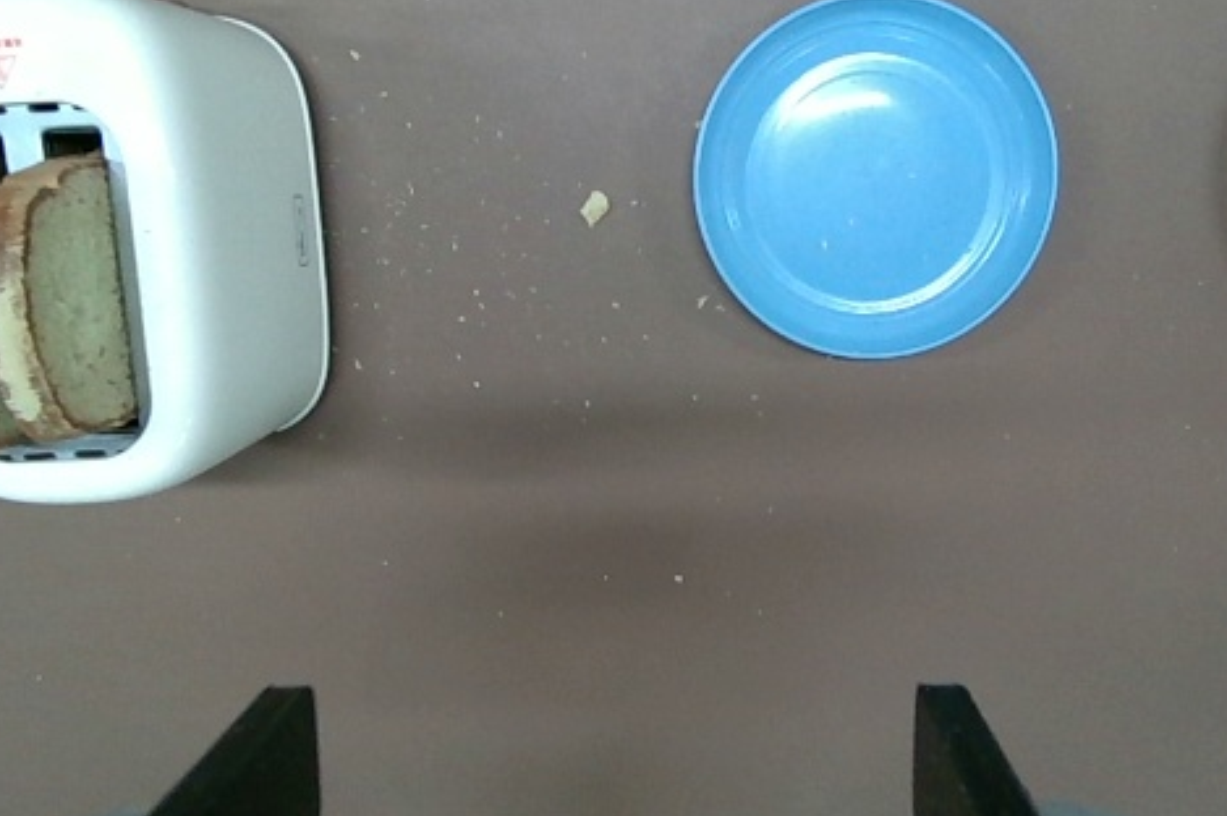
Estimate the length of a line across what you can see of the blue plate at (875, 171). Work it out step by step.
Physical size ≈ 19.7 cm
Edge pixels: (694, 173), (1055, 173)
Size in the image = 1055 - 694 = 361 px
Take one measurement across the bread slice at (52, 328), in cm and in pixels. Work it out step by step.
Physical size ≈ 10.3 cm
Edge pixels: (32, 167), (67, 437)
Size in the image = √((67 - 32)² + (437 - 167)²) = 272 px
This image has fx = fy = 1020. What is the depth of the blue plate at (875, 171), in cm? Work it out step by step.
Depth = focal length · physical size / size in the image = 1020 · 19.7 / 361 = 55.7 cm
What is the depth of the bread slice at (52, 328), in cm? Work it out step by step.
Depth = focal length · physical size / size in the image = 1020 · 10.3 / 272 = 38.6 cm
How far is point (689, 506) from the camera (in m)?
0.602
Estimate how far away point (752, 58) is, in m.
0.544
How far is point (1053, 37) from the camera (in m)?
0.561
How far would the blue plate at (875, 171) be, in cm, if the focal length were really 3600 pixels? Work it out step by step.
Depth = focal length · physical size / size in the image = 3600 · 19.7 / 361 = 196.5 cm
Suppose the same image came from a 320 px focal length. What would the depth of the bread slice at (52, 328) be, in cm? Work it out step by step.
Depth = focal length · physical size / size in the image = 320 · 10.3 / 272 = 12.1 cm
